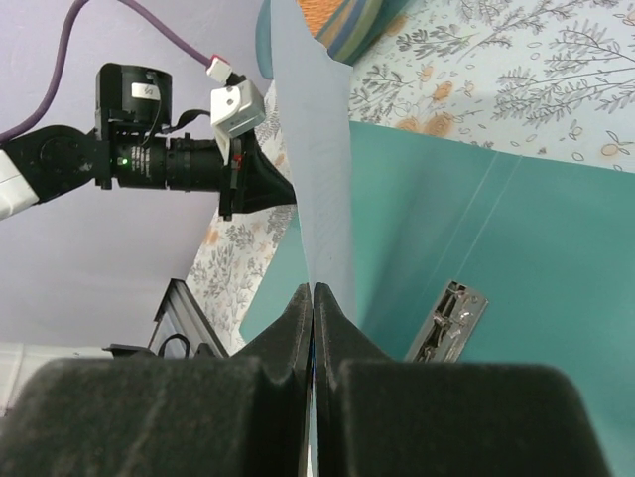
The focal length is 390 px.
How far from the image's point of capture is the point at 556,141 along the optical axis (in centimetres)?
27.3

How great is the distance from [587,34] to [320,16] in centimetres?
33.5

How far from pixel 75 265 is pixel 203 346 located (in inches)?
10.90

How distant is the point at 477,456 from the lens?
2.9 cm

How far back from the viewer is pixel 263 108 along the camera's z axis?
0.366m

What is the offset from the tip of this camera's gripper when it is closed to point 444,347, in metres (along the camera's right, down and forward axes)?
(0.095, 0.057, 0.135)

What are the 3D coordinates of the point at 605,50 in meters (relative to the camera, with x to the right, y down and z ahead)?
(0.198, -0.132, 0.265)

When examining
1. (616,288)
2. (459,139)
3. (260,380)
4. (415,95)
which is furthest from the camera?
(415,95)

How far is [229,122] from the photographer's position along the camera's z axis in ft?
1.165

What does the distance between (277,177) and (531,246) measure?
290mm

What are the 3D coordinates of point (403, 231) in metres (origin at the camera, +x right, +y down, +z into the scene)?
(0.078, -0.011, 0.356)

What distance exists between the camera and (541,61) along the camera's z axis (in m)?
0.300

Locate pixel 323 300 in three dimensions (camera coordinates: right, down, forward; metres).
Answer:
(0.002, 0.018, 0.120)

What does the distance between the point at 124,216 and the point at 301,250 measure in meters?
0.376

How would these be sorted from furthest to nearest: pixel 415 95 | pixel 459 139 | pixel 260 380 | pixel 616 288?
pixel 415 95, pixel 459 139, pixel 616 288, pixel 260 380

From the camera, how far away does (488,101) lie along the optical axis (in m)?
0.326

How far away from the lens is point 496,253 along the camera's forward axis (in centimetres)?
28.2

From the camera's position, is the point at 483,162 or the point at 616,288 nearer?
the point at 616,288

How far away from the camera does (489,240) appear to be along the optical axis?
0.949ft

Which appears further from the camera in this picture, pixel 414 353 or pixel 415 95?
pixel 415 95

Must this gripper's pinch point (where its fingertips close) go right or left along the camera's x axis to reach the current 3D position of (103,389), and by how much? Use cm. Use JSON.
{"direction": "left", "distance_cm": 1.6}

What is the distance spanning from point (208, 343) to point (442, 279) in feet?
1.309

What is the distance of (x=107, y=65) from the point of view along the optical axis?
37.0 cm

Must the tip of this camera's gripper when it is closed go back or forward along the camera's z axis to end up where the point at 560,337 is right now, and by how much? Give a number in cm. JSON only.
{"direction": "forward", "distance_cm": 8.7}

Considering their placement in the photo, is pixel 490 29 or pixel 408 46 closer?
pixel 490 29

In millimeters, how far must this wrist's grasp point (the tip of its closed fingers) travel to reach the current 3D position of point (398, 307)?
202

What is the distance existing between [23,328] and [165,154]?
48.5 centimetres
